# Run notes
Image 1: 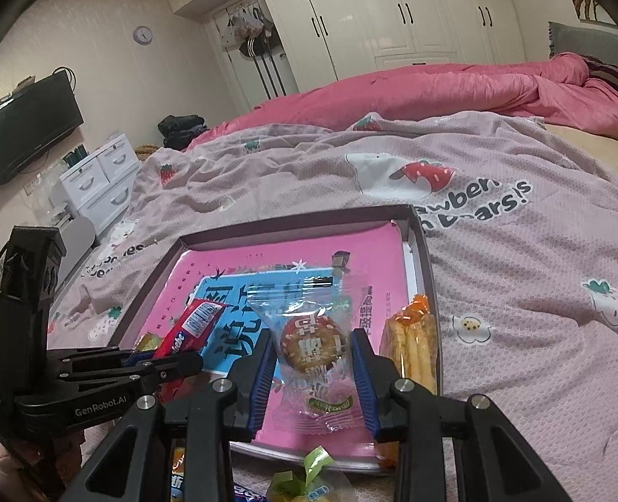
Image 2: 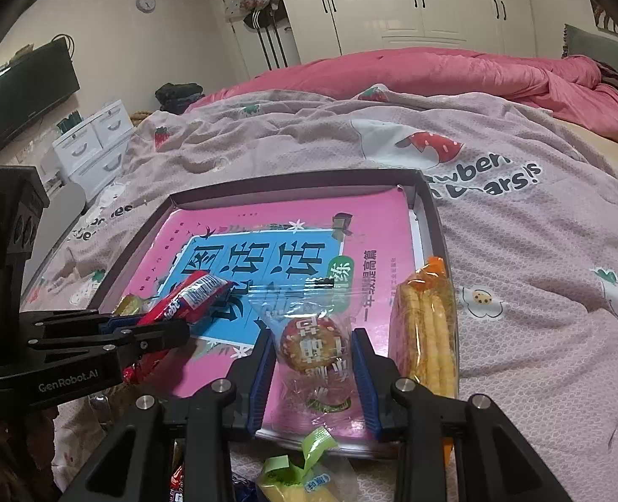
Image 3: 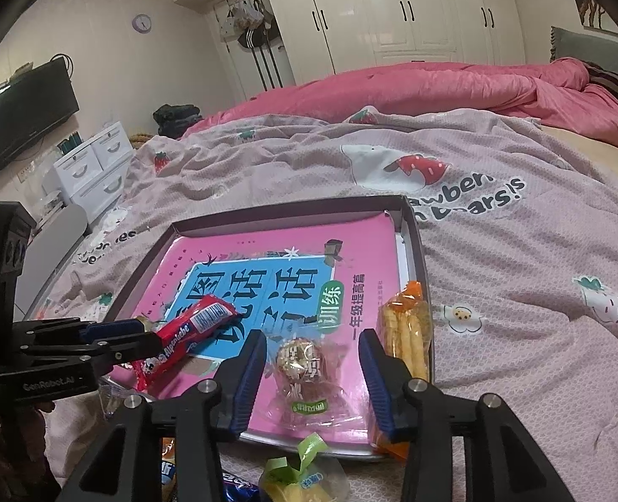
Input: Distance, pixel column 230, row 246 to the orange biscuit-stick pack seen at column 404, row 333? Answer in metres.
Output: 0.231 m
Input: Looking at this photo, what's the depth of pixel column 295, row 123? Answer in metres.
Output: 0.559 m
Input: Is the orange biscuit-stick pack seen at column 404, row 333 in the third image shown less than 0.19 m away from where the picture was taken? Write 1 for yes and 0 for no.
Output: 1
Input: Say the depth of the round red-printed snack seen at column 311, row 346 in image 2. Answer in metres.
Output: 0.110 m
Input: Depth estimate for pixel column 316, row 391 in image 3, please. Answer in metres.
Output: 0.126 m
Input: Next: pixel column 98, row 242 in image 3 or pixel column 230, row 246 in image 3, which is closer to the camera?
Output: pixel column 230, row 246 in image 3
